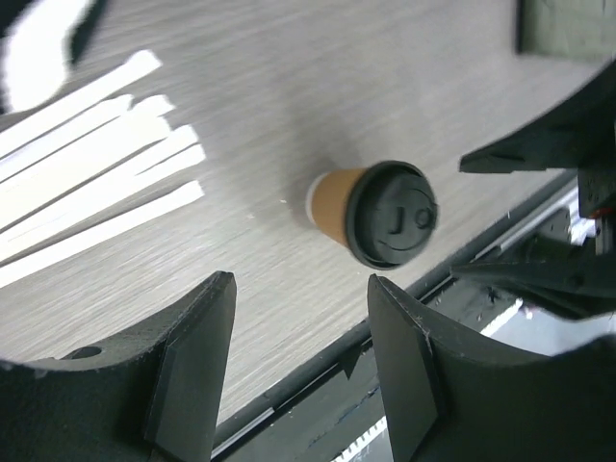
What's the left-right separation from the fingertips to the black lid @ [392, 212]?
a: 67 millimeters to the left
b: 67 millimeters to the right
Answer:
b
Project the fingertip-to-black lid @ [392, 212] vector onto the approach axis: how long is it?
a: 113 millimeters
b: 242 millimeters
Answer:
a
